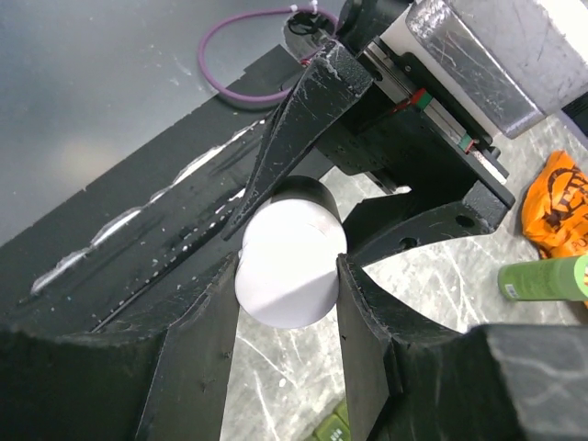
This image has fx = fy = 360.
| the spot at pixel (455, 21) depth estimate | 7.9cm. |
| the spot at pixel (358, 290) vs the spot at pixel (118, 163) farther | The spot at pixel (118, 163). |
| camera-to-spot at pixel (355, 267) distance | 12.4cm. |
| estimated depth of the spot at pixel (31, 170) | 35.8cm. |
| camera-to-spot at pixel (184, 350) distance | 8.0cm. |
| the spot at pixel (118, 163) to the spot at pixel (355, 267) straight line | 34.2cm. |
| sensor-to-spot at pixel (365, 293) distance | 10.0cm. |
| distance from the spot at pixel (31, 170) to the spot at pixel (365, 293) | 39.2cm. |
